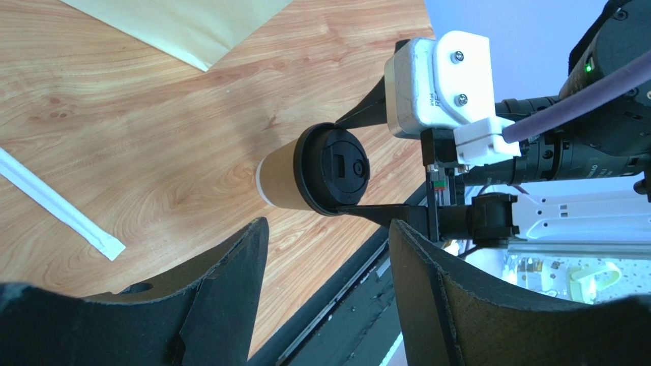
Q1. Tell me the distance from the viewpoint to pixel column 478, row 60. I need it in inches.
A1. about 5.9in

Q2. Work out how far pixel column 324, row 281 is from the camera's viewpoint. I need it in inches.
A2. about 16.2in

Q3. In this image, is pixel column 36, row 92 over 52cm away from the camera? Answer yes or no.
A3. no

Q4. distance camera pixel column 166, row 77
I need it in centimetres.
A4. about 30.1cm

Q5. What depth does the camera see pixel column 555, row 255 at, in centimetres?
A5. about 79.7cm

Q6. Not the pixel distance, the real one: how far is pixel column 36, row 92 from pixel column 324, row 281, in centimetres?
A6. about 32.8cm

